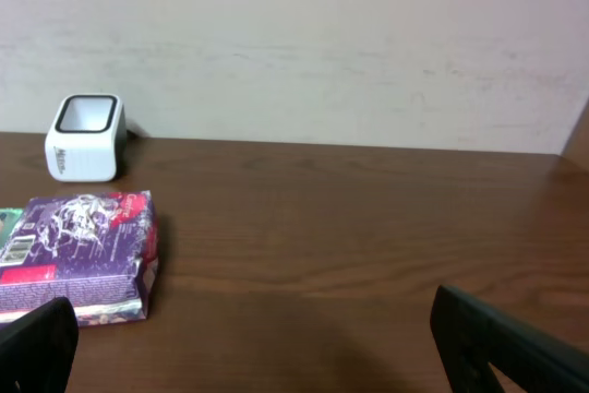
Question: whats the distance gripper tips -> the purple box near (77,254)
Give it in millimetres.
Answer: 216 millimetres

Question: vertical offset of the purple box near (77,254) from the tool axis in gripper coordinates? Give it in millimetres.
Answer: down by 82 millimetres

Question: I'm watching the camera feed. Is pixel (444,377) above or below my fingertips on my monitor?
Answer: below

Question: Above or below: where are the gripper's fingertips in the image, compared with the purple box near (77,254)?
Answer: below

